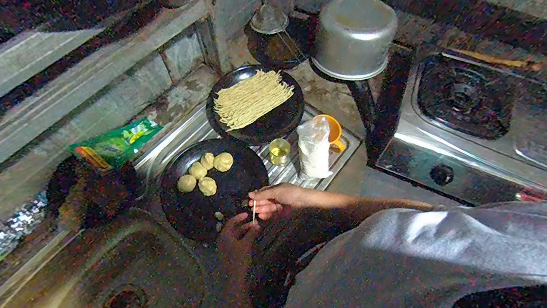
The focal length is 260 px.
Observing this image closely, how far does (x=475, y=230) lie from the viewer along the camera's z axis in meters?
0.226

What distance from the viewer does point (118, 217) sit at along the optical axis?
24.17 inches

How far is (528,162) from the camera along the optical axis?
58.0 cm

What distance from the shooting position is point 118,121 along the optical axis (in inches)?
25.88

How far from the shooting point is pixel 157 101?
0.716 m

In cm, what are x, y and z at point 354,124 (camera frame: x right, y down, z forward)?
(23.0, -8.3, 73.5)

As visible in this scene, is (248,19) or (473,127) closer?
(473,127)

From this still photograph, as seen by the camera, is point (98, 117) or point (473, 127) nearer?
point (98, 117)

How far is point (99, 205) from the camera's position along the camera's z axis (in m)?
0.602

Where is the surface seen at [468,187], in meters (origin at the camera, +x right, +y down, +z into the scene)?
(0.450, 0.077, 0.599)

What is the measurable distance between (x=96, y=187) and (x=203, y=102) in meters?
0.337

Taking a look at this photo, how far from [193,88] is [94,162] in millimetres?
316

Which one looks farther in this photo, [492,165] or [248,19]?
[248,19]

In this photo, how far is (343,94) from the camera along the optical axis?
2.478 feet

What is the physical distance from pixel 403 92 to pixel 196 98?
22.30 inches

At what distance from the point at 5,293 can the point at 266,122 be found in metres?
0.701

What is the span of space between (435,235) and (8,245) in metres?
0.771

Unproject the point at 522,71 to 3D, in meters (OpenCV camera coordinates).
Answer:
(0.509, -0.170, 0.531)

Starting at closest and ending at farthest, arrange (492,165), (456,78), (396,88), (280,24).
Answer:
(492,165) → (456,78) → (396,88) → (280,24)

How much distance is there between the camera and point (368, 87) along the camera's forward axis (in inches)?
29.16

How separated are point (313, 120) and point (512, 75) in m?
0.434

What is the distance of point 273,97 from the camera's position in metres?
0.742

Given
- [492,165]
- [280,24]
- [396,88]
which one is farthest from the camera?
[280,24]
